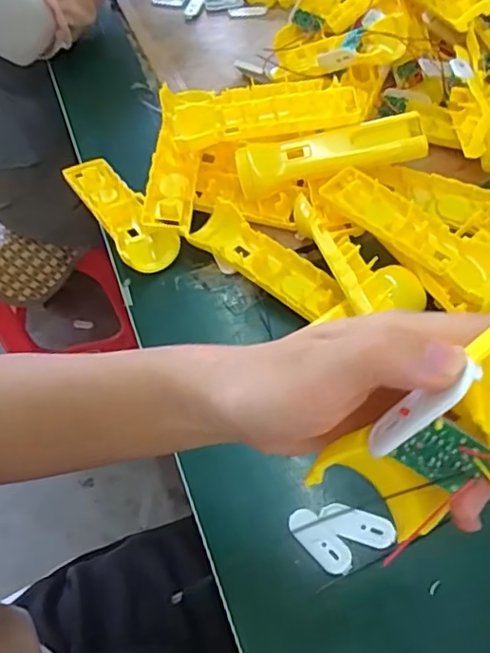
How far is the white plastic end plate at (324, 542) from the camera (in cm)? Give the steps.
Edges: (299, 509), (349, 570)
Actual span ≈ 5.2 cm
Span in the image = √((349 − 299)² + (570 − 509)²) = 79 px
Focal length ≈ 590 px
Distance = focal length × actual span / span in the image = 590 × 5.2 / 79 = 38.8 cm
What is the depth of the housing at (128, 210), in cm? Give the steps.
Edges: (66, 168), (169, 267)
Actual span ≈ 13.5 cm
Span in the image = √((169 − 66)² + (267 − 168)²) = 143 px
Distance = focal length × actual span / span in the image = 590 × 13.5 / 143 = 55.7 cm
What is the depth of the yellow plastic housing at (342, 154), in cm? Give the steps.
Edges: (237, 175), (426, 137)
Actual span ≈ 16.8 cm
Span in the image = √((426 − 237)² + (175 − 137)²) = 193 px
Distance = focal length × actual span / span in the image = 590 × 16.8 / 193 = 51.4 cm
